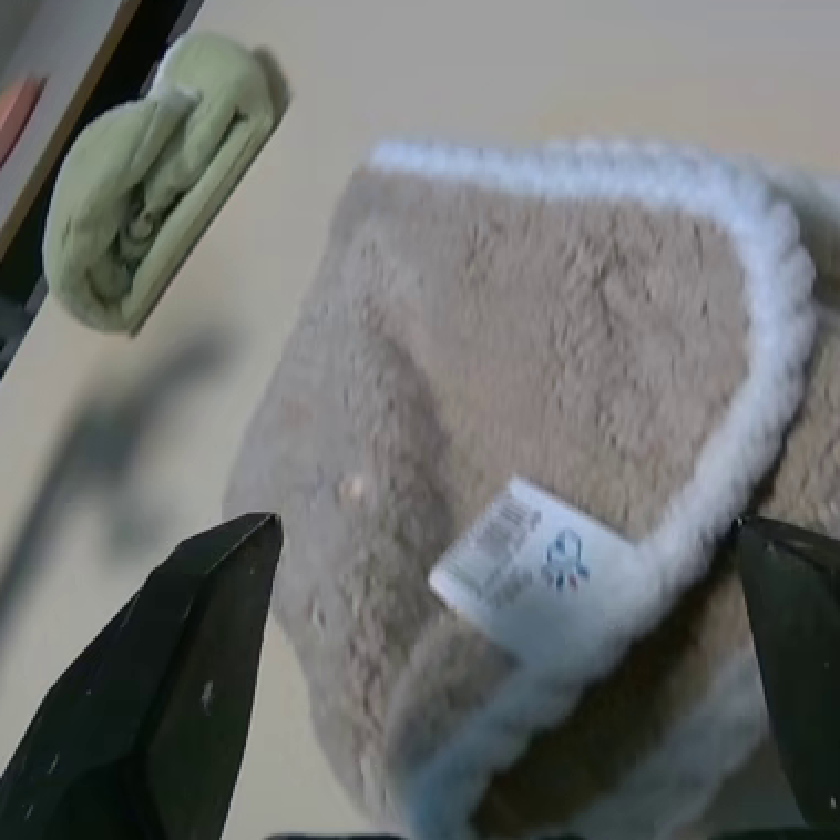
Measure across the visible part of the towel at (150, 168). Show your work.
Physical span ≈ 17.3 cm
Endpoints: (62, 300), (235, 44)
Apparent span = √((235 - 62)² + (300 - 44)²) = 309 px
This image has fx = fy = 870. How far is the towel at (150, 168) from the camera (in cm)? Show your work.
Depth = focal length × physical span / apparent span = 870 × 17.3 / 309 = 48.7 cm
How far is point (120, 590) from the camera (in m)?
0.358
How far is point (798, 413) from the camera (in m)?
0.126
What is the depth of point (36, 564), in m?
0.462
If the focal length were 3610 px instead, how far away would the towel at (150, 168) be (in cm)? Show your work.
Depth = focal length × physical span / apparent span = 3610 × 17.3 / 309 = 202.1 cm
